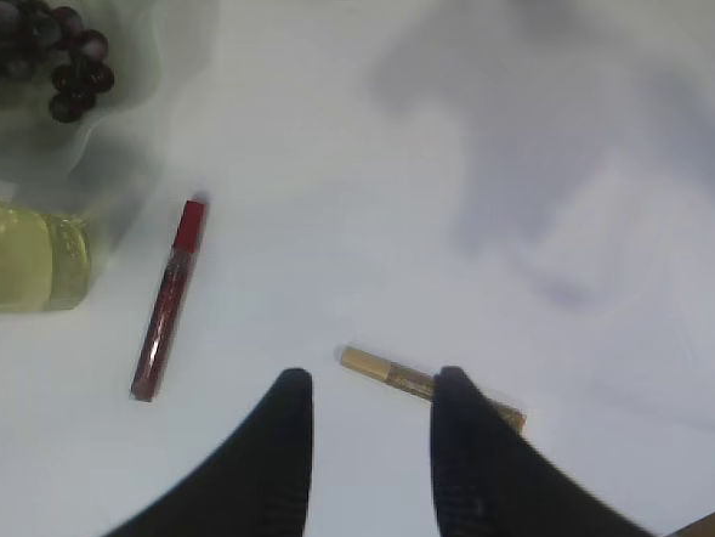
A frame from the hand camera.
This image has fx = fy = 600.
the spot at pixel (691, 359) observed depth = 41.4 centimetres.
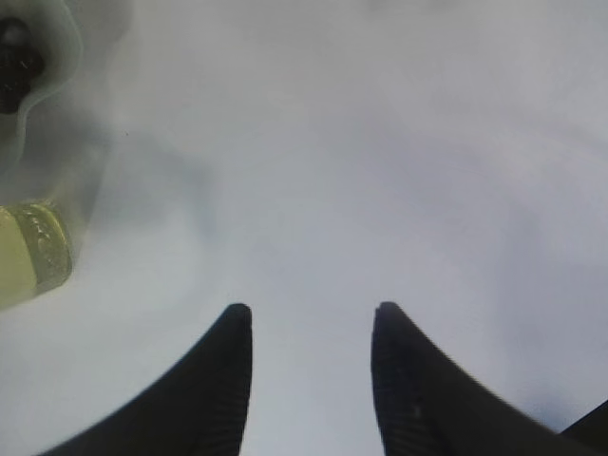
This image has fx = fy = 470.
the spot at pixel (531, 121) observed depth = 33.3 centimetres.
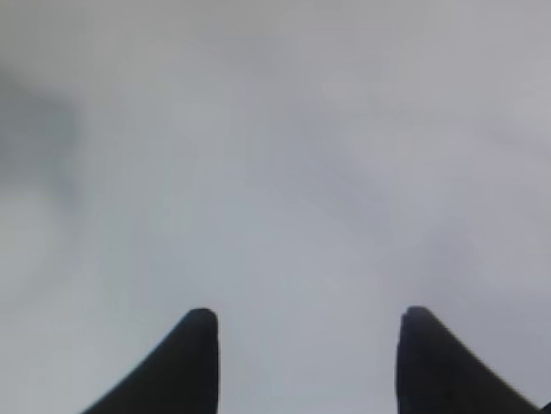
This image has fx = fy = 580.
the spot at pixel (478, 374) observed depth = 9.0 centimetres.
